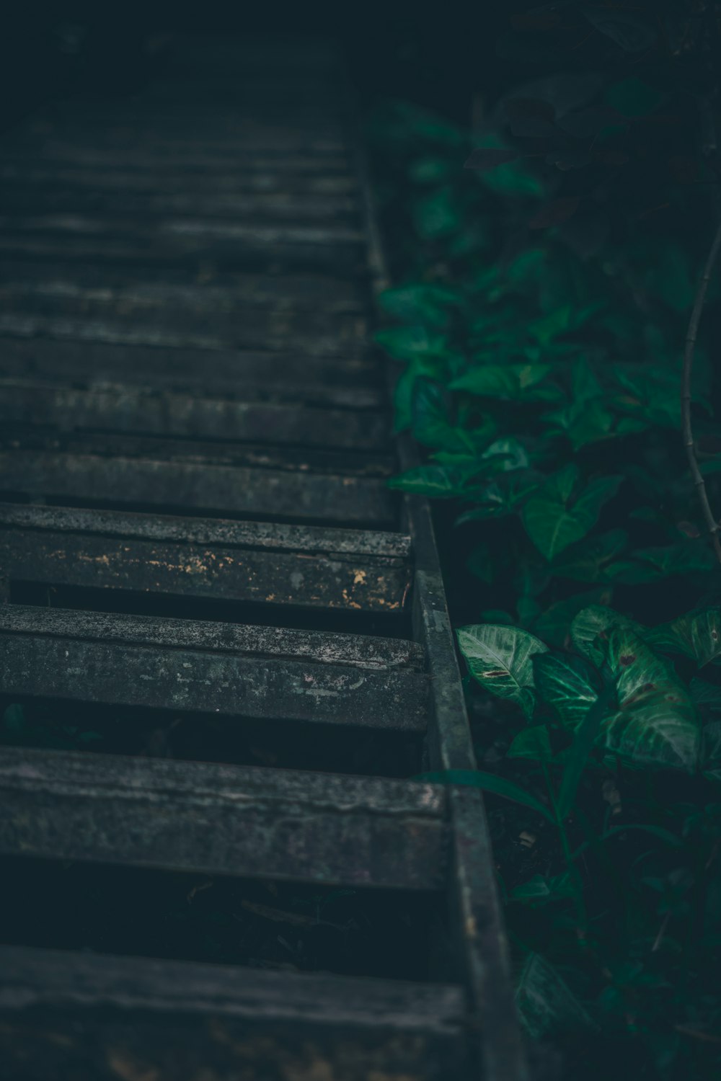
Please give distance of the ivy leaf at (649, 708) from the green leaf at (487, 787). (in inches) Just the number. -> 5.7
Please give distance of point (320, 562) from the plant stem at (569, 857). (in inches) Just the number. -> 14.2
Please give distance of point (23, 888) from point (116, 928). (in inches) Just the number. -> 3.4
